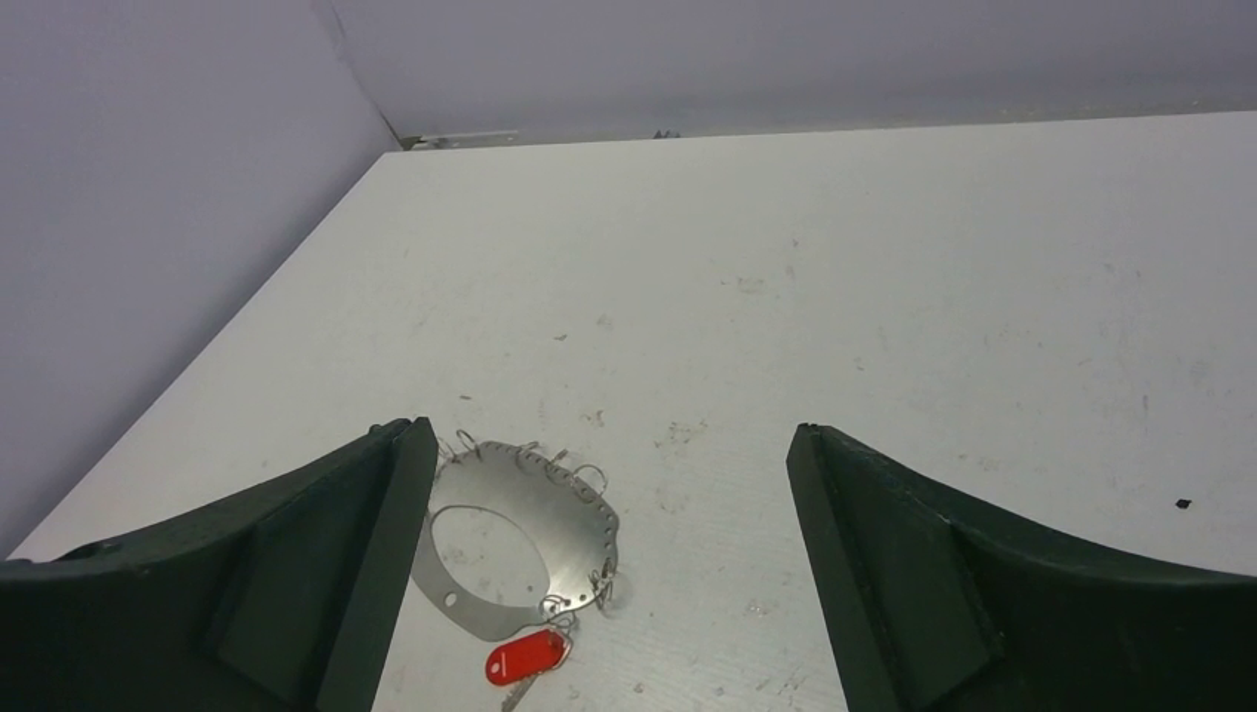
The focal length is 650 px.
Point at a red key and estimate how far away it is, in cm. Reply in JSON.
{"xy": [525, 656], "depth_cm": 36.9}
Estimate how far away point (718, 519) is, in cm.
38.9
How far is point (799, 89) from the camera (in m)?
0.639
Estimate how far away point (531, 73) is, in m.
0.756
